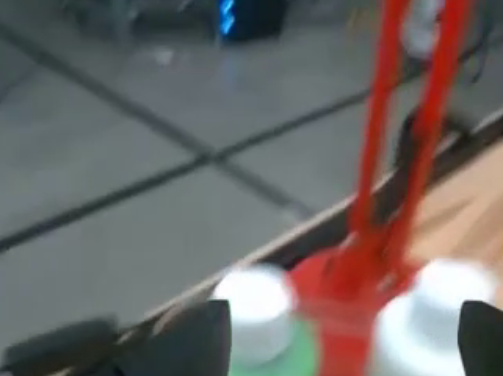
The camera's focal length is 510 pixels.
left or right: gripper position relative to the white bottle located at [434, 336] in the image?
A) left
B) right
Answer: A
If the robot picked up the white bottle located at [434, 336], which horizontal direction would it need to carry it to reach the green bottle located at [268, 361]?
A) left
B) right
Answer: A
